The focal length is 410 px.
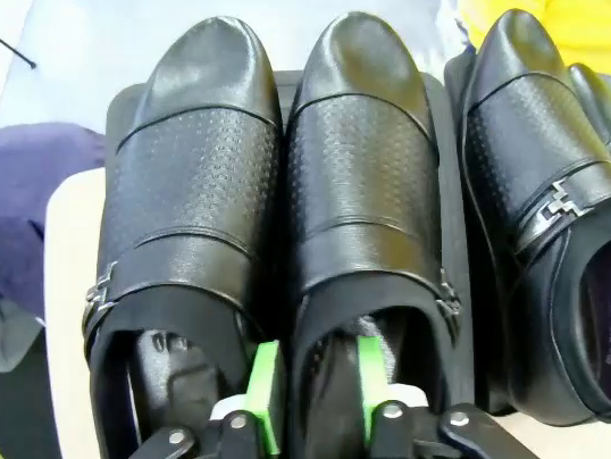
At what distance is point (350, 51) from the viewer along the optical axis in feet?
0.630

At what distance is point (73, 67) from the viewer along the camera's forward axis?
1466 mm

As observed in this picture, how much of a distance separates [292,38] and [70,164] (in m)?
1.268

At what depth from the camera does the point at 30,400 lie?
685 mm

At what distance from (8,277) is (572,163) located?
81.8 centimetres

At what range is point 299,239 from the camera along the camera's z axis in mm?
157

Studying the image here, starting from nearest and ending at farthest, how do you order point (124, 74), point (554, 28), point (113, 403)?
point (113, 403) → point (554, 28) → point (124, 74)

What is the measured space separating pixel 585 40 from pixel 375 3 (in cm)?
143.6

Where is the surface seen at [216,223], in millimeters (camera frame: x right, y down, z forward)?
(-35, -3, 159)

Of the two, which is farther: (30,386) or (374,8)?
(374,8)

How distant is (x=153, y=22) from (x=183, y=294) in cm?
179.7

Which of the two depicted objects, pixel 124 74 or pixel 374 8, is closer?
pixel 124 74

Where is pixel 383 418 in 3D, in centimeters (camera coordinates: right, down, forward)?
(2.0, 4.9, 9.9)

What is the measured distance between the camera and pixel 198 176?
168 millimetres

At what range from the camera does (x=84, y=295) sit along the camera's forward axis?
0.300 meters

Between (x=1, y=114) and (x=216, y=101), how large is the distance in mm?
1797

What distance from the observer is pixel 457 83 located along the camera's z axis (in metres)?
0.254

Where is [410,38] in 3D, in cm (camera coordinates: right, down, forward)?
(42.8, -79.9, 155.2)

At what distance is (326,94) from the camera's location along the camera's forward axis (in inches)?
7.17

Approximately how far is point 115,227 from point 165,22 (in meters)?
1.729

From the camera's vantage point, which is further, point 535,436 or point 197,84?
point 535,436

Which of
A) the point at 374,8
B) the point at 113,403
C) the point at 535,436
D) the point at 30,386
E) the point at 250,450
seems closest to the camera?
the point at 250,450

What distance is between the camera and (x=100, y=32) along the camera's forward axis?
152.8 centimetres
